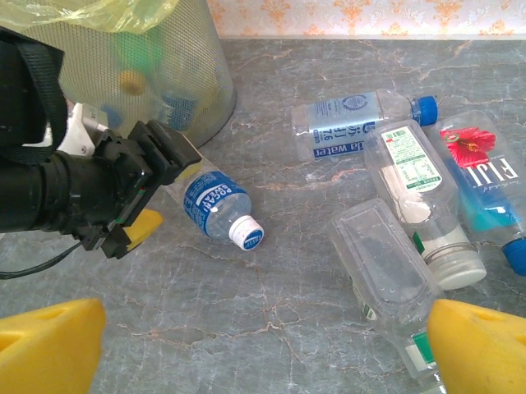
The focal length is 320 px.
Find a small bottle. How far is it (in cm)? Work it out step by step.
Location: (215, 204)
Edges: (199, 227), (240, 186)
Size in pixels = √((240 − 199)² + (227 − 186)²) = 58 px
Physical size ≈ 5.9 cm
Depth = focal length × physical size ÷ size in pixels = 320 × 5.9 ÷ 58 = 32.6 cm
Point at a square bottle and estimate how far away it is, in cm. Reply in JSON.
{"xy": [481, 176], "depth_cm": 27.6}
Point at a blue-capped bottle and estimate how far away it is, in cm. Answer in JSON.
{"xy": [353, 123], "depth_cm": 34.8}
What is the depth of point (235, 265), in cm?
34.9
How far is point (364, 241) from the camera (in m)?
0.27
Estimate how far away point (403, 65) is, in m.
0.46
